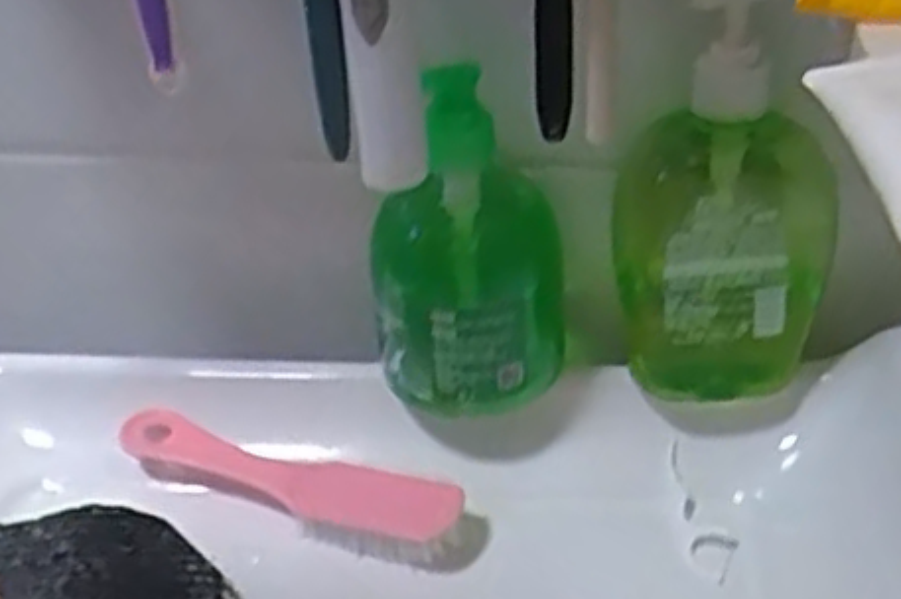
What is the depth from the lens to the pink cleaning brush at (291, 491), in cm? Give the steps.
Edges: (118, 437), (461, 525)
True size across the view ≈ 15.7 cm
Size in pixels = √((461 - 118)² + (525 - 437)²) = 354 px
Focal length ≈ 1160 px
Distance = focal length × true size / size in pixels = 1160 × 15.7 / 354 = 51.4 cm
